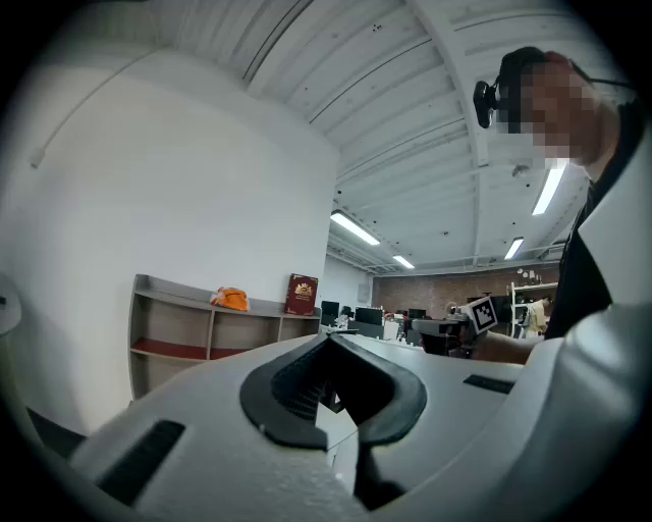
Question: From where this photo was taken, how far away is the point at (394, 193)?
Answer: roughly 2.00 metres

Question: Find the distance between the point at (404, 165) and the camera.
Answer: roughly 1.53 metres

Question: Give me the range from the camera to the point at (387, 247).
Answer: roughly 3.79 metres

